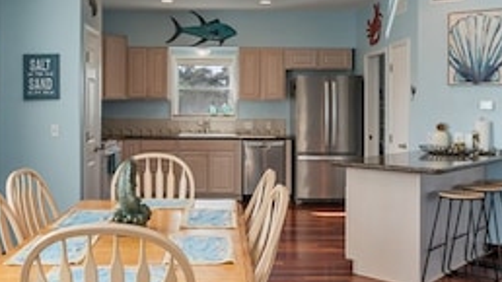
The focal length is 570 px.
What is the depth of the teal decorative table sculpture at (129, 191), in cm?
240.6
